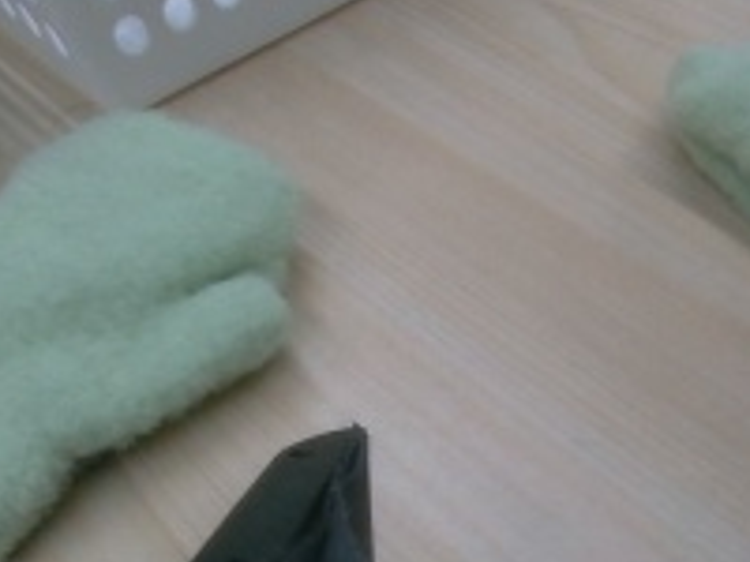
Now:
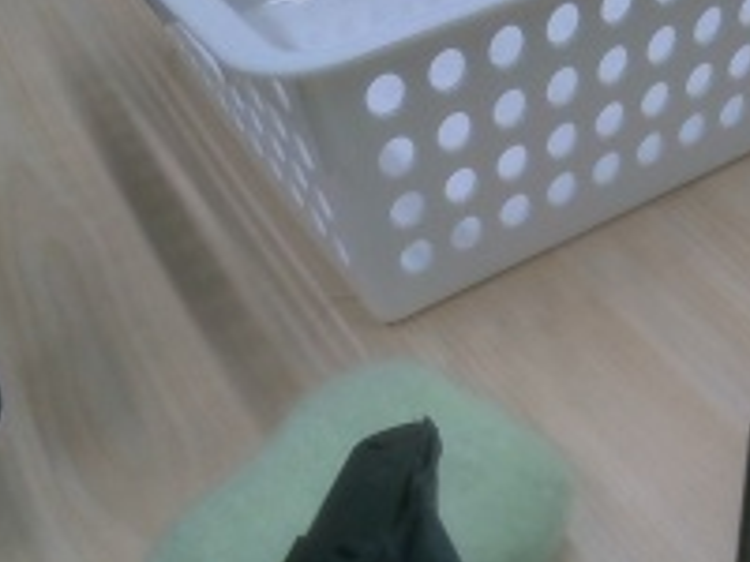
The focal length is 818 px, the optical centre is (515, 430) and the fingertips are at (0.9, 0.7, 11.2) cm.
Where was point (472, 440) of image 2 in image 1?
[190, 154]
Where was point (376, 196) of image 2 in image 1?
out of view
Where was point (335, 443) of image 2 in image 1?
[64, 182]
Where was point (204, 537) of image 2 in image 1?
out of view
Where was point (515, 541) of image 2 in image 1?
[239, 229]
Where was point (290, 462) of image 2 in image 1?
[19, 203]
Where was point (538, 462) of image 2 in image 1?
[256, 167]
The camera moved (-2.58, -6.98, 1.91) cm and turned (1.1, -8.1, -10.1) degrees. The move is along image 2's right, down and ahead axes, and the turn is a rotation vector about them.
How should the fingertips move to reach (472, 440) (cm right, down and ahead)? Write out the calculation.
Same point in image 1: (190, 154)
Lens distortion: small
With the camera's turn undone = (190, 154) rotated by (-1.1, 8.1, 10.1) degrees = (367, 142)
Parallax in y = 142 - 440 = -298 px
Pixels from centre = 142 - 430 = -288 px
Depth = (focal length * move down - pixels from centre * move ahead) / parallax = (818 * (-6.98) - (-288) * 1.91) / (-298) = (-5709.64 - (-550.08)) / (-298) = -5159.56 / (-298) = 17.3 cm
Right of the camera = (x - centre x) * depth / focal length = (472 - 515) * 17.3 / 818 = -0.9 cm
Down from the camera = (y - centre y) * depth / focal length = (440 - 430) * 17.3 / 818 = 0.2 cm
From the fingertips = (right, down, depth) - fingertips = (-0.9, 0.2, 17.3) - (0.9, 0.7, 11.2) = (-1.8, -0.5, 6.1) cm
Between the fingers? no
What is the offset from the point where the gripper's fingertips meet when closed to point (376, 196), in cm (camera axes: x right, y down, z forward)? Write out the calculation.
Same point in image 1: out of view, so can't triangulate
Depth ≈ 18.7 cm
Right of the camera = (x - centre x) * depth / focal length = (376 - 515) * 18.7 / 818 = -3.2 cm
Down from the camera = (y - centre y) * depth / focal length = (196 - 430) * 18.7 / 818 = -5.3 cm
From the fingertips = (right, down, depth) - fingertips = (-3.2, -5.3, 18.7) - (0.9, 0.7, 11.2) = (-4.1, -6.0, 7.5) cm
Between the fingers? no
